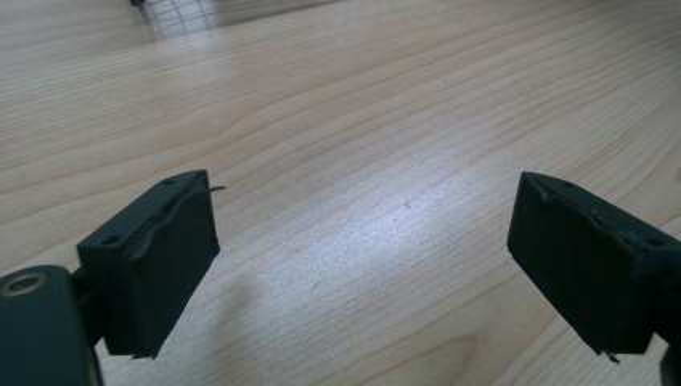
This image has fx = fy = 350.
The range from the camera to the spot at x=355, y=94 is 7.0 in.
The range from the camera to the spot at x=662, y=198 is 6.4 in.
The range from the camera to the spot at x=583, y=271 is 2.9 in.
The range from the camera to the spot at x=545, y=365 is 4.7 in.
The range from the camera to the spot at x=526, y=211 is 3.6 in.
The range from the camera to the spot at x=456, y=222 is 5.7 in.
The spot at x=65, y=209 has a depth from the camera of 5.1 in.
